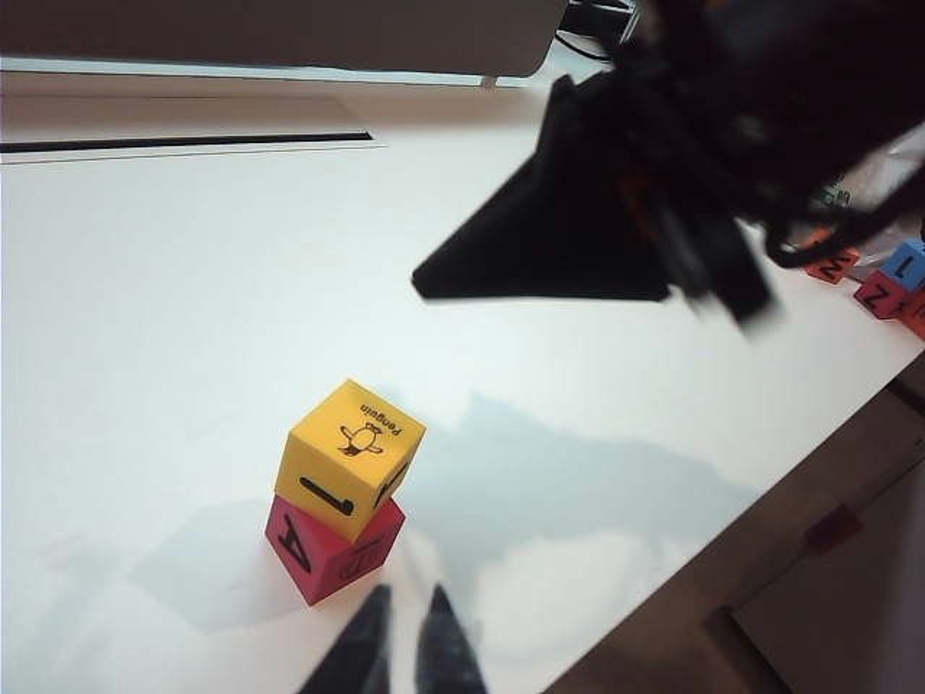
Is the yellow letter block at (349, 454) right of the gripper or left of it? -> left
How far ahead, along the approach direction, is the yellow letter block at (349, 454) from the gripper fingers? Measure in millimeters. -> 184 mm
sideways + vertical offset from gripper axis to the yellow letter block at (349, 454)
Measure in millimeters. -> 52 mm to the left; 116 mm down
